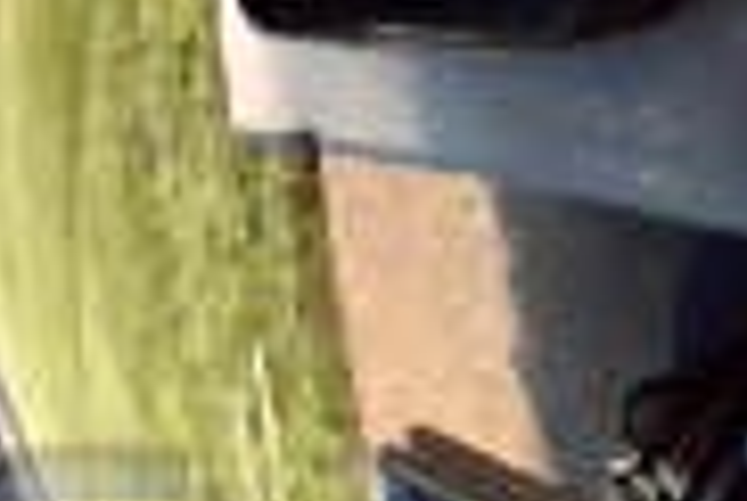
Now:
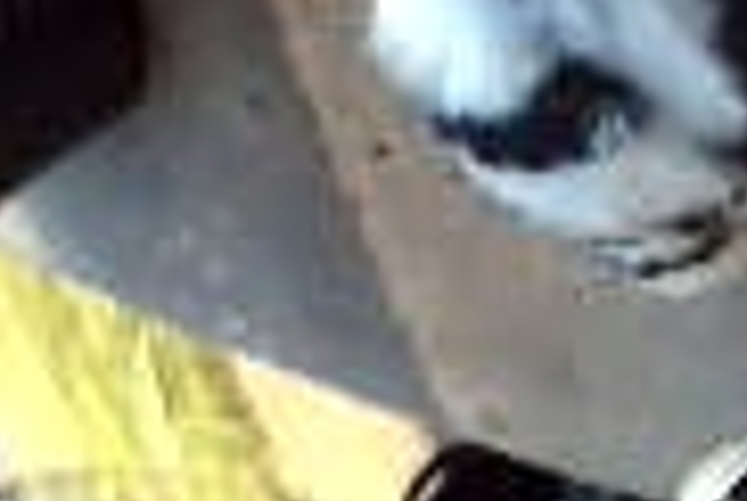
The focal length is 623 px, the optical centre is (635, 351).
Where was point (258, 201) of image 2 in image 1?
[734, 86]
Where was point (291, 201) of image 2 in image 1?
out of view
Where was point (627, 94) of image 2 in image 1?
out of view
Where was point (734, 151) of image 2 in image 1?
out of view
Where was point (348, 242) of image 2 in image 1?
out of view
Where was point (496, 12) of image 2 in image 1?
out of view
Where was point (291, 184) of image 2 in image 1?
out of view
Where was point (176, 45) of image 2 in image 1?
out of view
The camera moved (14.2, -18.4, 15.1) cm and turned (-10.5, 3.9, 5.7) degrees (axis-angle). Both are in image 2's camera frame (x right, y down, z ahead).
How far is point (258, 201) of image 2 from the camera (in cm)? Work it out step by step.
Match in image 1: (734, 86)
Lens distortion: too large to triangulate
Depth ≈ 18.3 cm
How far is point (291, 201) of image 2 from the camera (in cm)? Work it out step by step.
Match in image 1: out of view, so can't triangulate
Depth ≈ 17.7 cm
